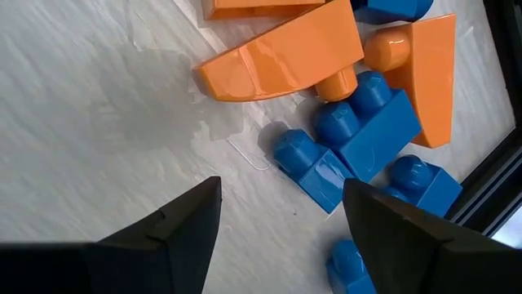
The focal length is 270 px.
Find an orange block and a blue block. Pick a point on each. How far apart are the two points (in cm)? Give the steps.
Orange block: pixel (307, 49), depth ≈ 15.0 cm
Blue block: pixel (308, 162), depth ≈ 17.4 cm
Difference across the image ≈ 6.6 cm
Depth difference = 17.4 − 15.0 = 2.4 cm
Distance = √(difference across the image² + depth difference²) = √(6.6² + 2.4²) = 7.0 cm
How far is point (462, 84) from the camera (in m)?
0.241
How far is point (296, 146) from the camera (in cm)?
17.3
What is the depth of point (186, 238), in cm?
6.9
